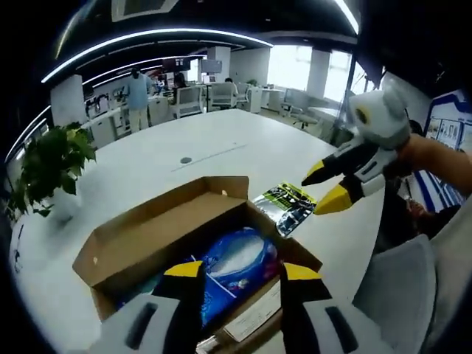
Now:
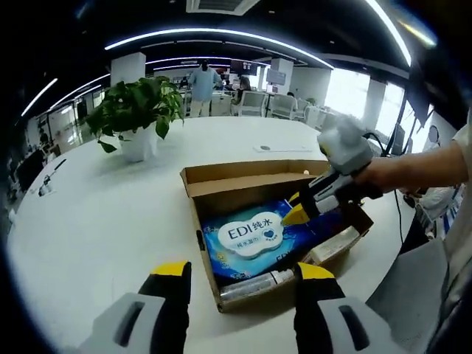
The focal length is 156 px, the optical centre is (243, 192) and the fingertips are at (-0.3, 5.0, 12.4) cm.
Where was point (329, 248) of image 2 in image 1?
[249, 320]
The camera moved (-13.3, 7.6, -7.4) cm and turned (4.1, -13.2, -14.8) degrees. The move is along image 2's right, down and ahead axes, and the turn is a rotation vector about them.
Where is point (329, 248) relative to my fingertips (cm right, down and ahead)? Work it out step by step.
Same point in image 1: (249, 320)
Lens distortion: too large to triangulate
Estimated depth ~ 19.9 cm
Right of the camera ~ 13.0 cm
Down from the camera ~ 8.4 cm
Offset = (right, down, depth) - fingertips = (13.0, 8.4, 19.9) - (-0.3, 5.0, 12.4) = (13.3, 3.4, 7.5) cm
Between the fingers? no
